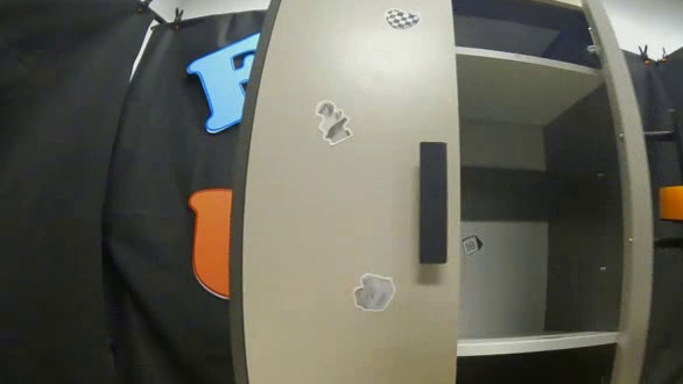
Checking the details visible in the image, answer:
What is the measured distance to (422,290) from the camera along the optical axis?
373 millimetres

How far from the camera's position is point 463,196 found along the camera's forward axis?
2.223ft

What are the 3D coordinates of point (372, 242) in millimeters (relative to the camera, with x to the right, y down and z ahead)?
(32, 61, 390)

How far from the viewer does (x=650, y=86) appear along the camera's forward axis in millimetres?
924

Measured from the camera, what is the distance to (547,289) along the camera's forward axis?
63.1cm

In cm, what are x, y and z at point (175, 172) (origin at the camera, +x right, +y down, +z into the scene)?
(-41.6, -6.8, 86.9)

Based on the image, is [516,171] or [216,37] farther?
[216,37]

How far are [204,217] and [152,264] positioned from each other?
0.605ft

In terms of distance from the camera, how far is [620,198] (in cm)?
39.1

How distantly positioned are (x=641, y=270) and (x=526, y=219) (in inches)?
12.72

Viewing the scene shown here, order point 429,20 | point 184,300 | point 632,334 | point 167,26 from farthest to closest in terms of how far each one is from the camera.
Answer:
point 167,26, point 184,300, point 429,20, point 632,334

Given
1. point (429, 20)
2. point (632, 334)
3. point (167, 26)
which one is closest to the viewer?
point (632, 334)

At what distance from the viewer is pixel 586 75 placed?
432 mm

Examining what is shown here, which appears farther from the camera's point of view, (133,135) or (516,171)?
(133,135)

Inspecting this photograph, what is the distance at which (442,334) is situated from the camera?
361 millimetres

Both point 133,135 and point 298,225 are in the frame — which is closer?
point 298,225

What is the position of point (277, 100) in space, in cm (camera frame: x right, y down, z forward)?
(-7.9, -12.6, 43.5)

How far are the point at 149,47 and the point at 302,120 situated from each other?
865mm

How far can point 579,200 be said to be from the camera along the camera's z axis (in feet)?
1.71

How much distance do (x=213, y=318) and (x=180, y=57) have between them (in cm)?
82.0

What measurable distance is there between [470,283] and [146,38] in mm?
1176

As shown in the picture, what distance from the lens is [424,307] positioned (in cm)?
36.9

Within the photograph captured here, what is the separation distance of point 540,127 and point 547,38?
0.701ft
